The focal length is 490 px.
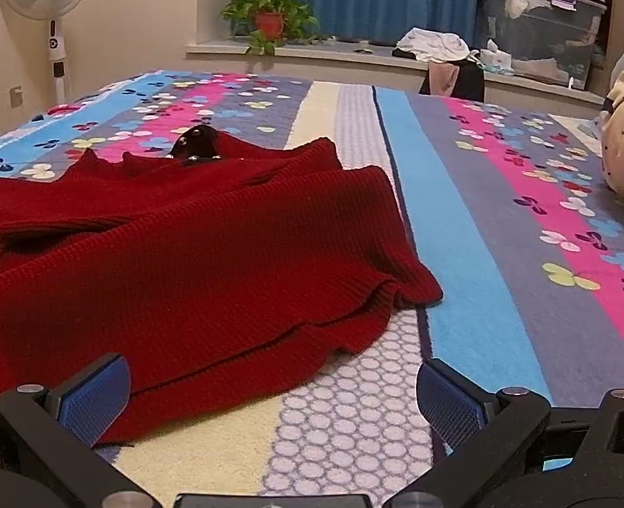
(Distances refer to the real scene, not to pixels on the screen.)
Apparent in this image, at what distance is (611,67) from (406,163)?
5.723 ft

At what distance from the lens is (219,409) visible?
32.7 centimetres

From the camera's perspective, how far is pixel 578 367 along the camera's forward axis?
1.327 ft

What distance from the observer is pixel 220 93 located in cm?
130.9

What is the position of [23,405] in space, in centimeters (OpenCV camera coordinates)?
(-5.3, 2.8, 7.7)

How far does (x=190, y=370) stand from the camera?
13.62 inches

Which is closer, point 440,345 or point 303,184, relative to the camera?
point 440,345

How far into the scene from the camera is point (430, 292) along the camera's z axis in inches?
18.79

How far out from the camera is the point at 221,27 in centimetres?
221.8

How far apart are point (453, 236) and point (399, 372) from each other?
0.297m

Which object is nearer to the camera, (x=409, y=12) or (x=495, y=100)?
(x=495, y=100)

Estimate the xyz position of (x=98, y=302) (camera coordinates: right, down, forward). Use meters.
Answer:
(-0.157, 0.037, 0.339)

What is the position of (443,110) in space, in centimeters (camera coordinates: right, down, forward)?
(39.8, -42.5, 139.1)

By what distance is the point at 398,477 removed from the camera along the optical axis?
29.1cm

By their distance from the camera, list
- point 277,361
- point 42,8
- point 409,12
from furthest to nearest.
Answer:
point 409,12 → point 42,8 → point 277,361

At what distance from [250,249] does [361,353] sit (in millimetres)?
139

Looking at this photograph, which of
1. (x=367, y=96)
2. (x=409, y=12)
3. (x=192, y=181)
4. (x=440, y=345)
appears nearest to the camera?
(x=440, y=345)

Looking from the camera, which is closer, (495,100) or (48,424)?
(48,424)

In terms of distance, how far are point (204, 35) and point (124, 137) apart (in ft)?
4.753

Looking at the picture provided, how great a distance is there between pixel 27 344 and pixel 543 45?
7.575 ft

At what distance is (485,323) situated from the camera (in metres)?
0.457

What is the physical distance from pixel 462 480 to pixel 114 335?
33.4cm

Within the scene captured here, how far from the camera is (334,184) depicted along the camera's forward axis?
502 millimetres
